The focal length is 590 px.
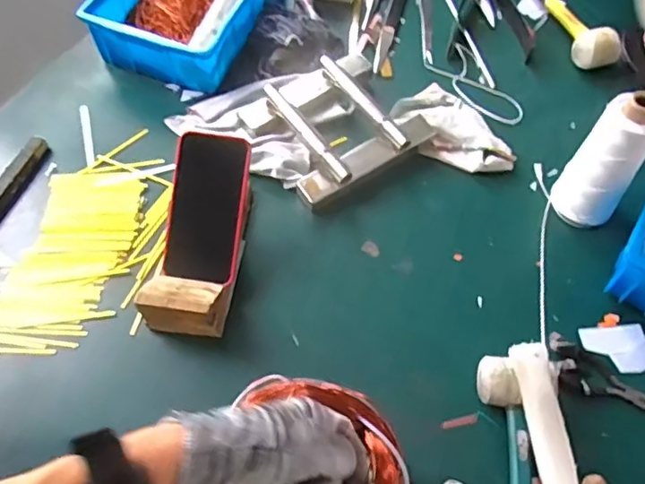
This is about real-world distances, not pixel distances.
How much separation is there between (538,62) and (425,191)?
29.0 centimetres

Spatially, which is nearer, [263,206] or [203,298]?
[203,298]

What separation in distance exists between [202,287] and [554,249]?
0.410 metres

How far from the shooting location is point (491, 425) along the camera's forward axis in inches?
22.57

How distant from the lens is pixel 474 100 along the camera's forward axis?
818mm

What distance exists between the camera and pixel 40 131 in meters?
0.835

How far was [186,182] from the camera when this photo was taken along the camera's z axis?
64.3 centimetres

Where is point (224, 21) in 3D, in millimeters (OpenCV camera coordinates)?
(-134, -301, 801)

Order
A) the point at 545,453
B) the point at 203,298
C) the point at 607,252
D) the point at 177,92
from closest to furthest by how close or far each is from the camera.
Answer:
1. the point at 545,453
2. the point at 203,298
3. the point at 607,252
4. the point at 177,92

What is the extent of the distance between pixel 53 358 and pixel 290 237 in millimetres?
293

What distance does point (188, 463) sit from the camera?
29.9 centimetres

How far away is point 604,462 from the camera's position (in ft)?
1.910

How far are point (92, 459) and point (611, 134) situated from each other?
58.0cm

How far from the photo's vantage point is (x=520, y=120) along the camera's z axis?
2.633ft

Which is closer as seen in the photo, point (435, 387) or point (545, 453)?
point (545, 453)

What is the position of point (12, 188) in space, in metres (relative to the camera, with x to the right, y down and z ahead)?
(-0.390, -0.067, 0.737)

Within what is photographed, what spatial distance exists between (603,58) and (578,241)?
0.969 ft

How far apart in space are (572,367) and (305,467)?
1.286 feet

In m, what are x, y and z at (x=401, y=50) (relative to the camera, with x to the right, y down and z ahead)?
(0.118, -0.285, 0.875)

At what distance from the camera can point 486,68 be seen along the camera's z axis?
85.1 cm

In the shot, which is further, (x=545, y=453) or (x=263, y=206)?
(x=263, y=206)

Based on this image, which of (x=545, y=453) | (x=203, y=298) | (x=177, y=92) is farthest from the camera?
(x=177, y=92)

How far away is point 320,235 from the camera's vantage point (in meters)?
0.710
